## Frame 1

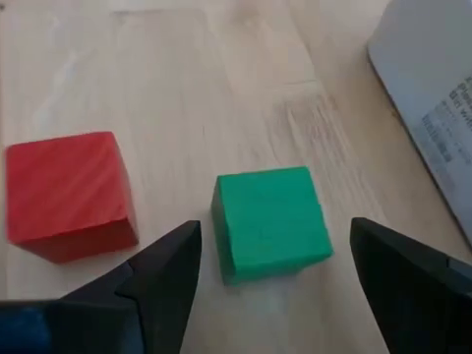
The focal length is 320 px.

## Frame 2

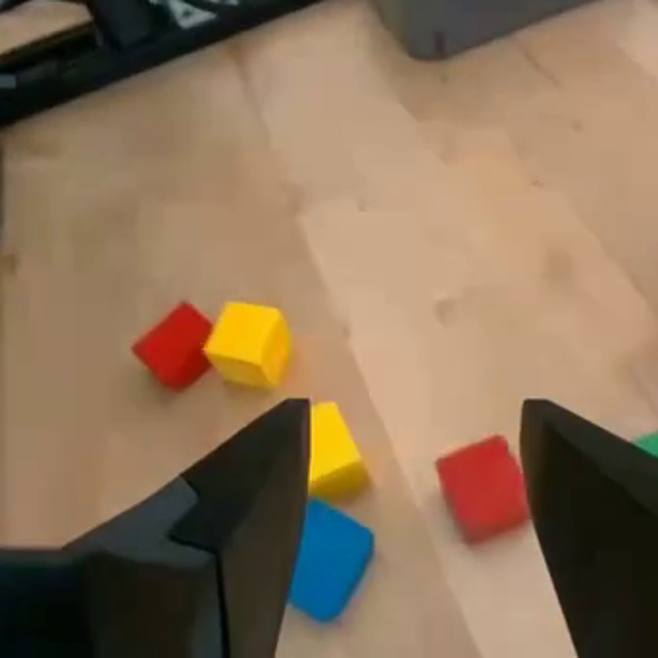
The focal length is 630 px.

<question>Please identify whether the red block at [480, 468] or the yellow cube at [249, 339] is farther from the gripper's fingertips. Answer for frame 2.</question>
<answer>The yellow cube</answer>
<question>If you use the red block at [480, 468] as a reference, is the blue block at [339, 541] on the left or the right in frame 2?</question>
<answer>Left</answer>
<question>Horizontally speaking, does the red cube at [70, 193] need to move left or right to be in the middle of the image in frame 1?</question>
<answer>Right</answer>
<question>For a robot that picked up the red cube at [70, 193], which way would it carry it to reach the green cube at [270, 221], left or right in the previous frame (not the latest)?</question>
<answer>Right</answer>
